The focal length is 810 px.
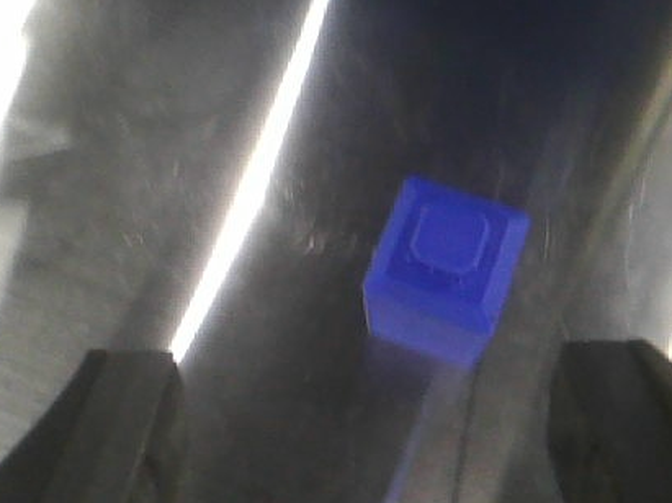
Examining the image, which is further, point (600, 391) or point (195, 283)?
point (195, 283)

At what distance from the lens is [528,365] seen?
0.326m

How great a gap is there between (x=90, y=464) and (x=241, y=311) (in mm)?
249

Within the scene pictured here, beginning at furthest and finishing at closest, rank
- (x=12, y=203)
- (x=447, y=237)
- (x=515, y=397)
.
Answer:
(x=12, y=203), (x=515, y=397), (x=447, y=237)

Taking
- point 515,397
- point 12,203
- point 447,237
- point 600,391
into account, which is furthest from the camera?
point 12,203

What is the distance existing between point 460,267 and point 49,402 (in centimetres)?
17.5

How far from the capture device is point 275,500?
314 mm

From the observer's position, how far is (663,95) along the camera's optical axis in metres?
0.363

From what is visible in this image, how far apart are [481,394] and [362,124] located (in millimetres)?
129

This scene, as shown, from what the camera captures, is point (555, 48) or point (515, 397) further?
point (555, 48)

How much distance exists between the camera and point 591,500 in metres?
0.097

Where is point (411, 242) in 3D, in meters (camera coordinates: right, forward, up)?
(0.025, 0.265, 0.003)

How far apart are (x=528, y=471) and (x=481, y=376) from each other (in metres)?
0.039

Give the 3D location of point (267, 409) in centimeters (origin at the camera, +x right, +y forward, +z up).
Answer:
(-2.7, 32.5, -6.1)

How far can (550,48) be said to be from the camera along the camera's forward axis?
1.228 feet

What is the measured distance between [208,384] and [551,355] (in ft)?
0.451

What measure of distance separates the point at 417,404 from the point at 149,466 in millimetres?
237

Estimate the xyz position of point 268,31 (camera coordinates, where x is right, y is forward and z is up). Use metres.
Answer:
(-0.032, 0.381, 0.106)

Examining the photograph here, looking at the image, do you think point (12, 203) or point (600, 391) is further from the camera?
point (12, 203)

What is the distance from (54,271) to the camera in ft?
1.135

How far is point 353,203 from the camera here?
35.1cm

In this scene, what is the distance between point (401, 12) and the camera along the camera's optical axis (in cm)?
38.4

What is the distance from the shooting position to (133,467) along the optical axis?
0.293ft
